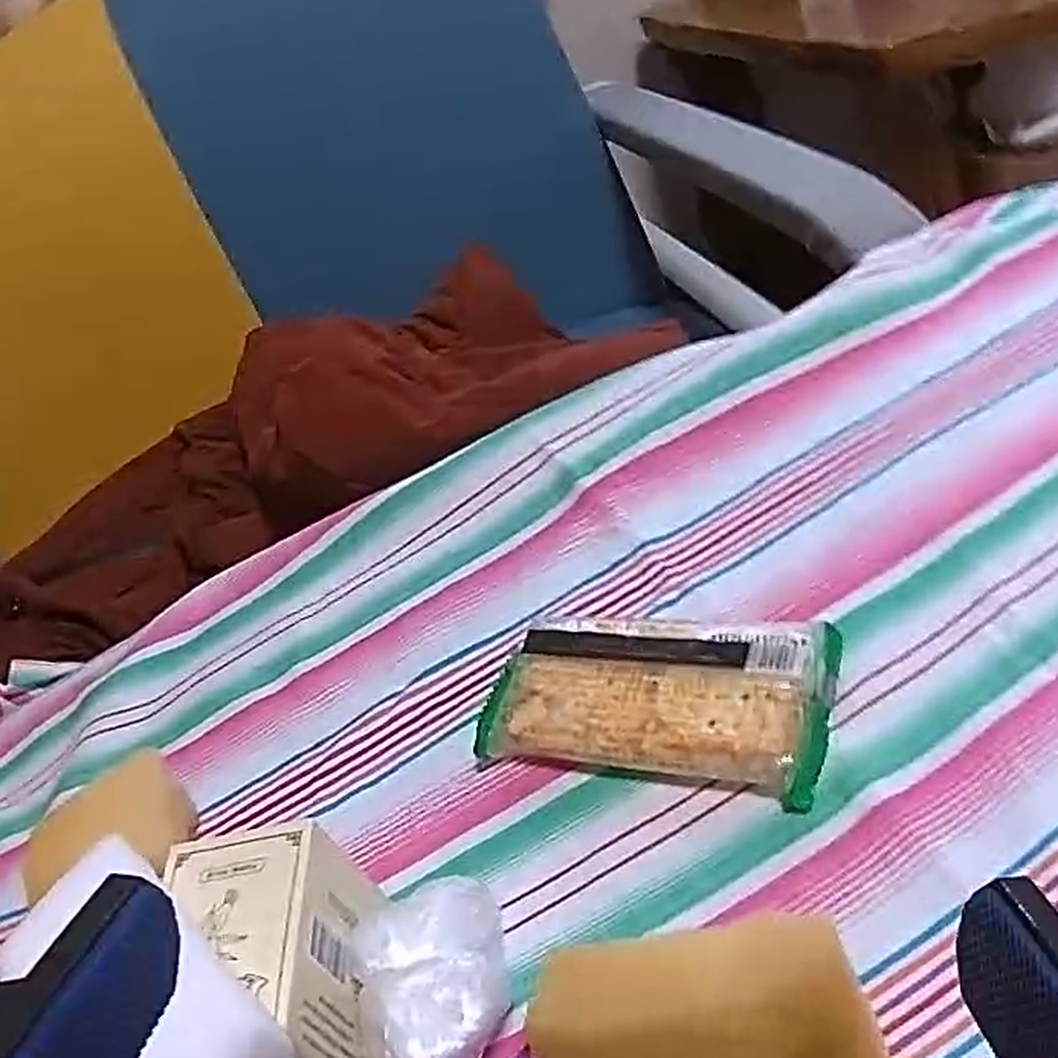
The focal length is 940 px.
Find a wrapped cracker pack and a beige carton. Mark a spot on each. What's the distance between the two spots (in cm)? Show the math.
Wrapped cracker pack: pixel (663, 706), depth ≈ 27.7 cm
Beige carton: pixel (296, 1003), depth ≈ 21.0 cm
Difference in the image plane ≈ 11.7 cm
Depth difference = 27.7 − 21.0 = 6.7 cm
Distance = √(difference in the image plane² + depth difference²) = √(11.7² + 6.7²) = 13.5 cm
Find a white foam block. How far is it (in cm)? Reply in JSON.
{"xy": [182, 1041], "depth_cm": 18.5}
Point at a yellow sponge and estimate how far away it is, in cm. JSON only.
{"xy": [709, 1026], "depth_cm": 16.6}
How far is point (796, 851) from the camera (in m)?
0.247
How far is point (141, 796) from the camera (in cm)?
30.1
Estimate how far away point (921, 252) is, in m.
0.418
